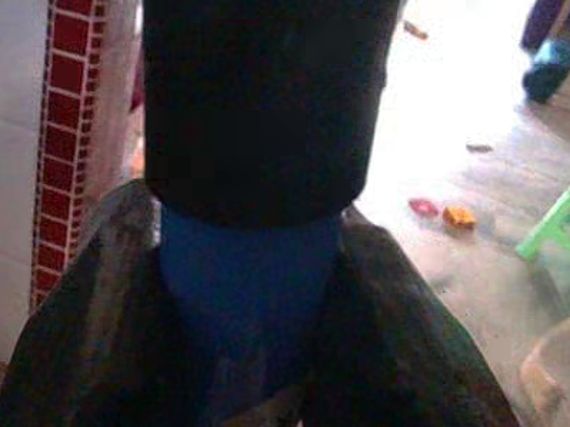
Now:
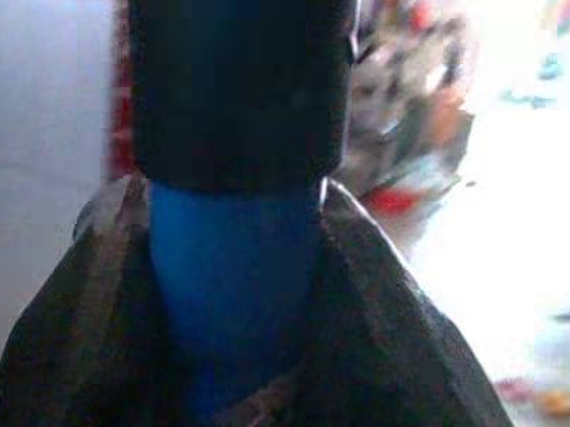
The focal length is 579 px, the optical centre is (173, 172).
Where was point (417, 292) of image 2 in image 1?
on the gripper
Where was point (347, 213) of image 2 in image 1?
on the gripper
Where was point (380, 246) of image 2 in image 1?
on the gripper
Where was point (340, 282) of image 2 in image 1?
on the gripper
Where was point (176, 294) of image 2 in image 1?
on the gripper
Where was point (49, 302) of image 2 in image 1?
on the gripper
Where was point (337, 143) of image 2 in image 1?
on the gripper
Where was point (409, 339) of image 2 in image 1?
on the gripper
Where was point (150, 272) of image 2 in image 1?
on the gripper
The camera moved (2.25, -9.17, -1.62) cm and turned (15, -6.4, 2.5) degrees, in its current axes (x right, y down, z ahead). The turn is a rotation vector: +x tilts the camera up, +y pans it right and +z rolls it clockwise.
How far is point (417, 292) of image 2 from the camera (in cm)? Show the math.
Same point in image 1: it moves with the camera, so can't triangulate
Depth by eye: about 6.5 cm
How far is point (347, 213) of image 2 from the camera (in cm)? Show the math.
Same point in image 1: it moves with the camera, so can't triangulate
Depth by eye: about 7.3 cm
